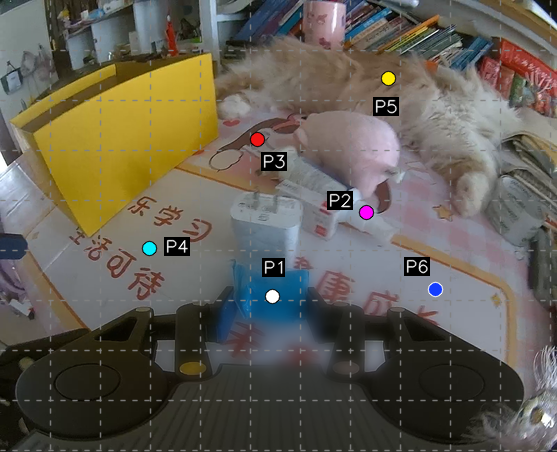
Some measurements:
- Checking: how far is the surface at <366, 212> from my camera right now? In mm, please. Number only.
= 195
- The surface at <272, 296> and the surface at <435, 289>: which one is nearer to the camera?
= surface at <272, 296>
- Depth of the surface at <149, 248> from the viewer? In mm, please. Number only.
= 203
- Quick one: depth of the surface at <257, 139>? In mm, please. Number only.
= 322
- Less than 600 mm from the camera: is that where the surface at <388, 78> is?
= Yes.
